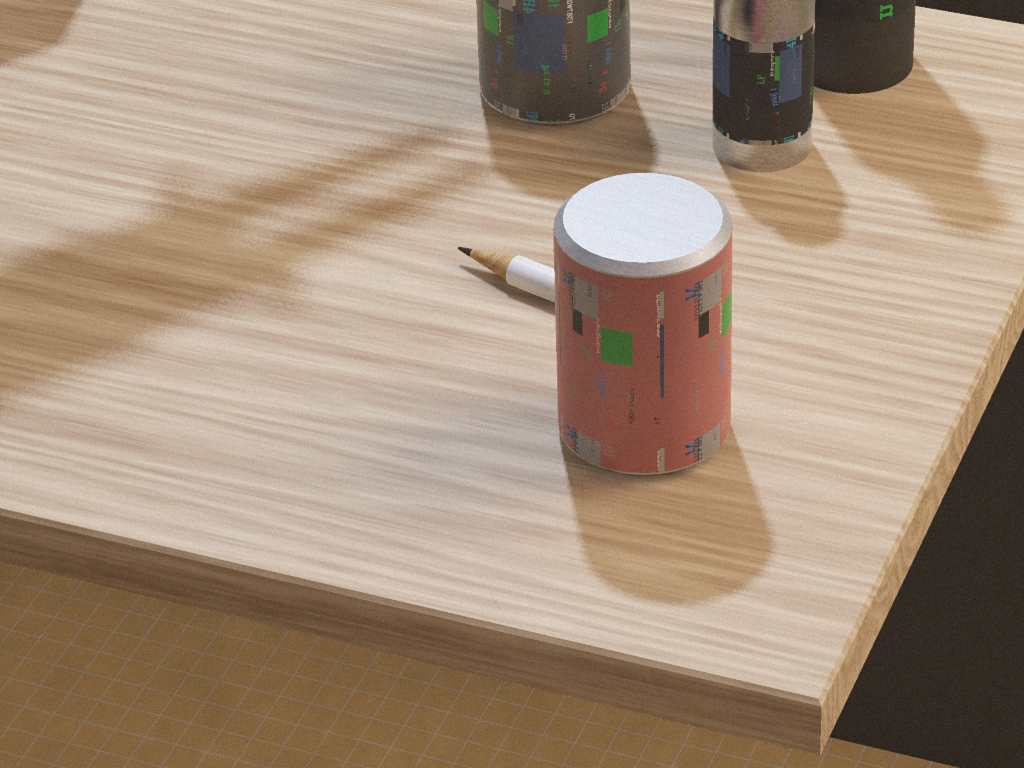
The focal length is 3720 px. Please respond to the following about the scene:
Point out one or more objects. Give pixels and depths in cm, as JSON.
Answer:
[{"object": "can", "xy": [643, 323], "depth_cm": 152.1}]

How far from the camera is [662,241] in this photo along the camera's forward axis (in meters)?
1.520

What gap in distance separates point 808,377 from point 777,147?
16.5 cm

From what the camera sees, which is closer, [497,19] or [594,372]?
[594,372]

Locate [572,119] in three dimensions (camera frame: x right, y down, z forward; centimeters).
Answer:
(2.9, -12.7, 179.0)

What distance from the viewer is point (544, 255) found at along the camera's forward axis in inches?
67.25

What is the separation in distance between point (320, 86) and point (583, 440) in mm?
335

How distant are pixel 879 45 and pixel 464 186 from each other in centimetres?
21.6

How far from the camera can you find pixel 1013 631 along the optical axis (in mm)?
2532

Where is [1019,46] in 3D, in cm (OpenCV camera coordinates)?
(25.1, -16.7, 184.3)

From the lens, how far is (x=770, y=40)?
171.6 cm

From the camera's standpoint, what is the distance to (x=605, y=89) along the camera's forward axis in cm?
179.0

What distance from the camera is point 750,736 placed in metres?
1.480

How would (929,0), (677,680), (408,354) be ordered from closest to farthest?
1. (677,680)
2. (408,354)
3. (929,0)

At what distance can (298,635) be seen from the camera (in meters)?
2.757

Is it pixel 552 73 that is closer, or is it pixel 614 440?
pixel 614 440

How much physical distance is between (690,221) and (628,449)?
102 mm

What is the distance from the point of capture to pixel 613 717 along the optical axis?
2.675 meters
